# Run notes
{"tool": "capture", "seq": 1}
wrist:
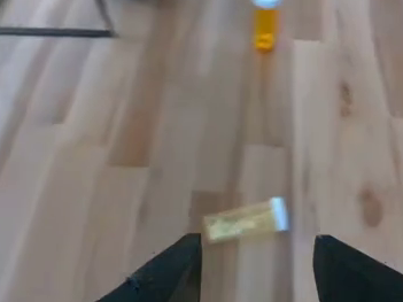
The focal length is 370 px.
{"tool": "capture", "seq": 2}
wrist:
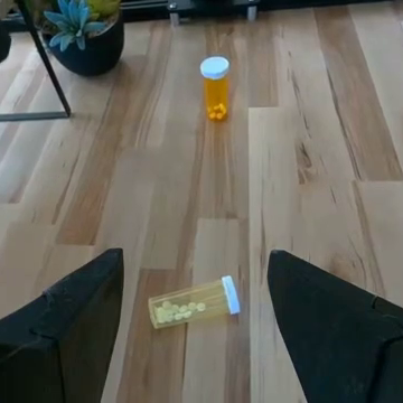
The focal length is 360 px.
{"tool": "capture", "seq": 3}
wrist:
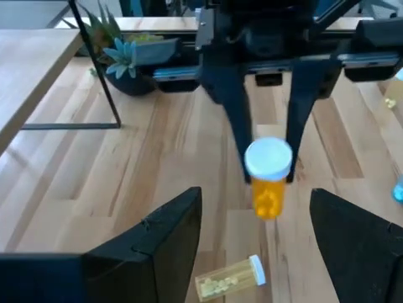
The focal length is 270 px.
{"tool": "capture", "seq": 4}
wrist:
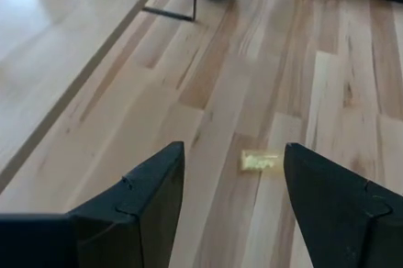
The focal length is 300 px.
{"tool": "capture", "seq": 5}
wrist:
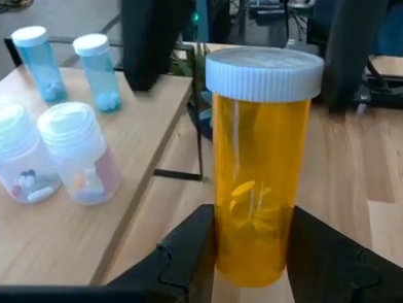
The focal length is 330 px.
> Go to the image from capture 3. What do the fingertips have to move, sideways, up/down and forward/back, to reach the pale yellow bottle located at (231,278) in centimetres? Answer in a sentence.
Go 2 cm to the left, 15 cm down and 11 cm forward.
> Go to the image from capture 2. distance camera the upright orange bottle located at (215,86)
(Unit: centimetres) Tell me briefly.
36 cm from the camera.
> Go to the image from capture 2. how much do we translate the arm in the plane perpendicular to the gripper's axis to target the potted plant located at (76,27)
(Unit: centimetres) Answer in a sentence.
The offset is 11 cm to the left and 10 cm up.
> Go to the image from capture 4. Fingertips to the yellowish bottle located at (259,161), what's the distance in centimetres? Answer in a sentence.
I estimate 25 cm.
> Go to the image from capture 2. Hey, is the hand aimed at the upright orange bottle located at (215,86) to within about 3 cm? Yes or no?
no
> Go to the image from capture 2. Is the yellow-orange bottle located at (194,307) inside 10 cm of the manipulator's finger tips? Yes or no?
no
